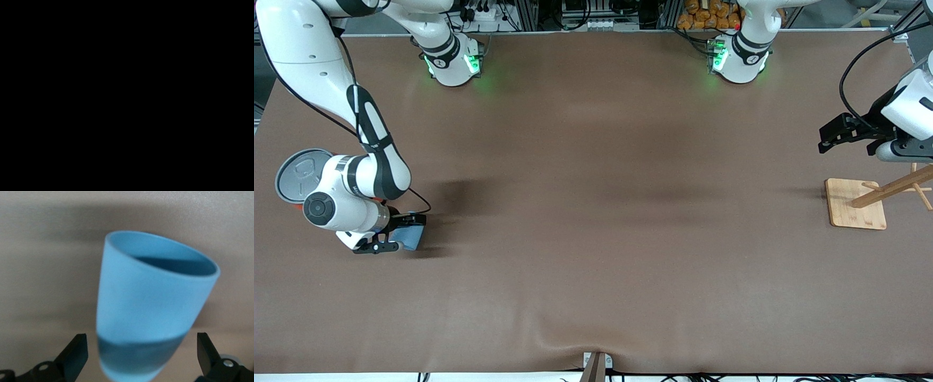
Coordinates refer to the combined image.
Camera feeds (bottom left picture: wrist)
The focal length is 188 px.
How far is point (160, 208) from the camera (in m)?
0.15
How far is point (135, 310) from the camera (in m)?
0.10
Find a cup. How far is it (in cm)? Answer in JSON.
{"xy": [153, 306], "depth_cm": 10.2}
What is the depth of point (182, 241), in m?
0.16
